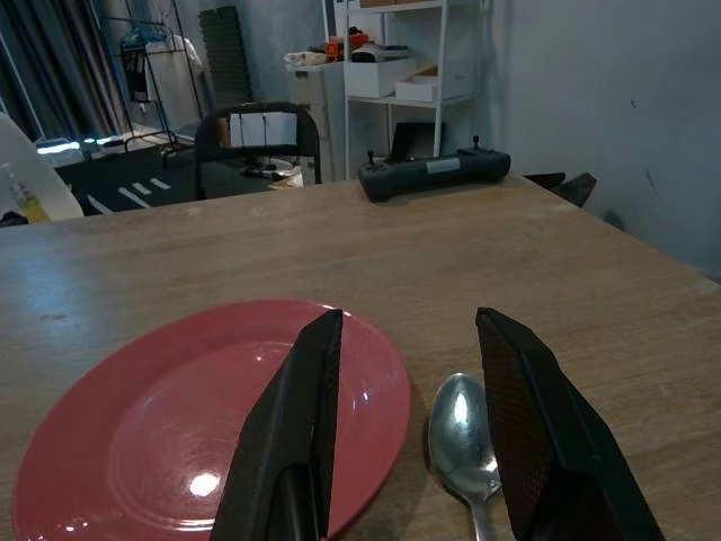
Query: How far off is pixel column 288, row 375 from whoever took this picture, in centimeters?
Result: 7.8 cm.
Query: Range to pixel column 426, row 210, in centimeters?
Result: 55.7 cm.
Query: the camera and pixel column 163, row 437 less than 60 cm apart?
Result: Yes.
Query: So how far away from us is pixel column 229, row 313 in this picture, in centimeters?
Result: 35.1 cm.
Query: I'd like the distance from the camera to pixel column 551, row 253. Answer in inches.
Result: 17.2 in.
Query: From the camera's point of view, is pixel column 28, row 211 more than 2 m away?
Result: No.
